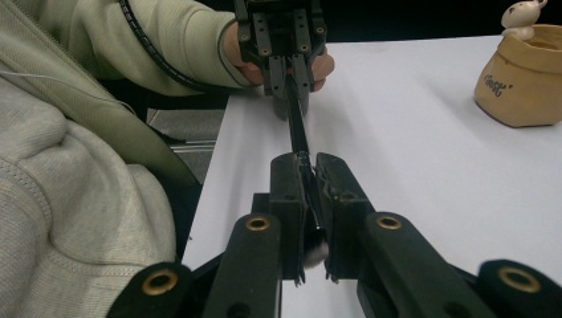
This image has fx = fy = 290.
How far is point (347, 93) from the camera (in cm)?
35.7
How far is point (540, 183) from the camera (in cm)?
22.6
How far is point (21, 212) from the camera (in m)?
0.162
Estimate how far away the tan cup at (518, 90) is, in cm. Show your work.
True size: about 8.2 cm
Edge pixels: (518, 39), (518, 126)
Size in pixels = 126 - 39 = 87 px
Depth = focal length * true size / size in pixels = 290 * 8.2 / 87 = 27.3 cm
